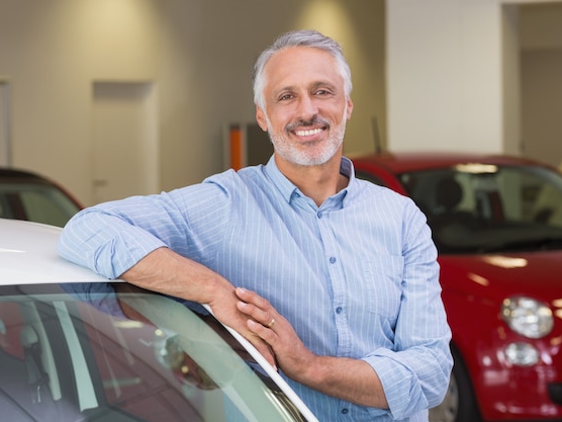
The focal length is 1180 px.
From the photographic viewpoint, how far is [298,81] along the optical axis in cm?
251

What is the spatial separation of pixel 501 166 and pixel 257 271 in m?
4.28

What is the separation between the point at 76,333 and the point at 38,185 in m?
4.50

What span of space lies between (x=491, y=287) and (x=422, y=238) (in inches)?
112

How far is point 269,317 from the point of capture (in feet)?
7.29

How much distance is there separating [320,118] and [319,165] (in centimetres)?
10

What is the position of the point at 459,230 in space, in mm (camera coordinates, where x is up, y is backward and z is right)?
(-99, -6049, 917)

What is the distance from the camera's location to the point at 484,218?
20.8 feet

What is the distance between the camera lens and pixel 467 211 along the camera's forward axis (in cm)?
630

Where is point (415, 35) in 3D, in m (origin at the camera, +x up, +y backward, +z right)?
(1.64, -11.07, 1.27)

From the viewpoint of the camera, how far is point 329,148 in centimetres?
252

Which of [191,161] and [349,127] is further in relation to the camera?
[349,127]

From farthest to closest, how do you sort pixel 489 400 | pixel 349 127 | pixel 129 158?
pixel 349 127 → pixel 129 158 → pixel 489 400

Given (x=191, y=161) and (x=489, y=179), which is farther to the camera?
(x=191, y=161)

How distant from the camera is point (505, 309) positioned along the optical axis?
5193 millimetres

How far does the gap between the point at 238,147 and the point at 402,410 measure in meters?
12.5

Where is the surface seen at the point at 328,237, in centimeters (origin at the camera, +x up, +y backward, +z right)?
(-6, -248, 10)

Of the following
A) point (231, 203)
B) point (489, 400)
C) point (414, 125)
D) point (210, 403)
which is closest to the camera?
point (210, 403)

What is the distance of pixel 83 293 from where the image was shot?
211 centimetres

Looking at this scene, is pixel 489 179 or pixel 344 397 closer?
pixel 344 397

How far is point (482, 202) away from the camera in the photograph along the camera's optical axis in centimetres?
643

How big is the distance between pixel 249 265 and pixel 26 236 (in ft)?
1.49

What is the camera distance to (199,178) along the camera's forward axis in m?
14.8
